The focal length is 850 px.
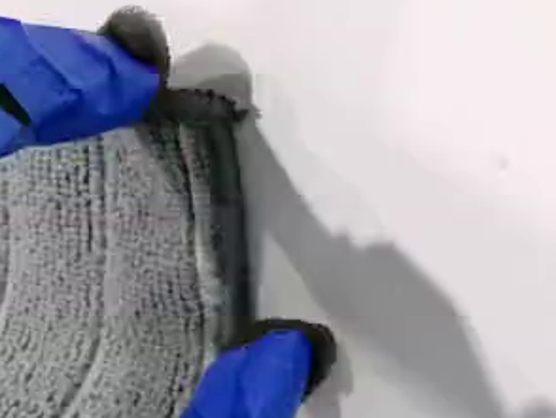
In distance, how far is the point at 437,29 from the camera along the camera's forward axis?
11.2cm

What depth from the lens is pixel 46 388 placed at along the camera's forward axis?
163 mm

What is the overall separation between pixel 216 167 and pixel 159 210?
15 millimetres

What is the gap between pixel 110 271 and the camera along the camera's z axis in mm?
154

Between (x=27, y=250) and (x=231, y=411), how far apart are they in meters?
0.07

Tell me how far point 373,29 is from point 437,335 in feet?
0.14

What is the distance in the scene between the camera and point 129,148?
14.8cm

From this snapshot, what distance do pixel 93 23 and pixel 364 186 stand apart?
2.27 inches

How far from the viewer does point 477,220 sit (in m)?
0.11

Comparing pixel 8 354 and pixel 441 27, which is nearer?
pixel 441 27

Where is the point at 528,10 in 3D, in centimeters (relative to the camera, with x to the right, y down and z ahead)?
(3.1, -2.5, 10.4)

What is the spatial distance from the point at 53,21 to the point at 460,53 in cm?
7.8

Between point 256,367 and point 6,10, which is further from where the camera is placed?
point 6,10

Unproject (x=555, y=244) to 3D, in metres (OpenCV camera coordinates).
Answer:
(0.035, 0.005, 0.107)

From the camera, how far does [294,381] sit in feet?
0.39

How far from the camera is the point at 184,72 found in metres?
0.14

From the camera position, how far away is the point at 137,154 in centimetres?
14.7

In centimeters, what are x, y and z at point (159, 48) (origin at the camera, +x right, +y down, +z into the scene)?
(-1.8, -2.5, 14.0)

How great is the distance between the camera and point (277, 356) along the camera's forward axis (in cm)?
11.9

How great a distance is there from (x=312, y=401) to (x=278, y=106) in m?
0.05
